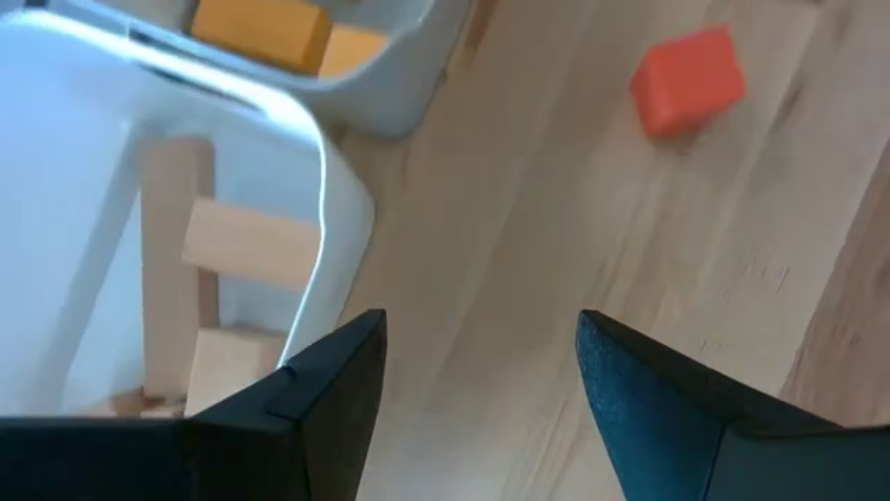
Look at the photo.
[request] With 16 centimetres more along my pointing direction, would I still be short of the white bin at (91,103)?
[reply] no
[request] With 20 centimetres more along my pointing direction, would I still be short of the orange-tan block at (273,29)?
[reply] no
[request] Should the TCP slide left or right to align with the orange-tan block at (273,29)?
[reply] left
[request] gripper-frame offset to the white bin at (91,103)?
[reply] left by 16.8 centimetres, then up by 5.1 centimetres, then forward by 10.9 centimetres
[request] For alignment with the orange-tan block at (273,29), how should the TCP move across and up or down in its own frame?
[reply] left by 9.3 centimetres, then up by 8.3 centimetres
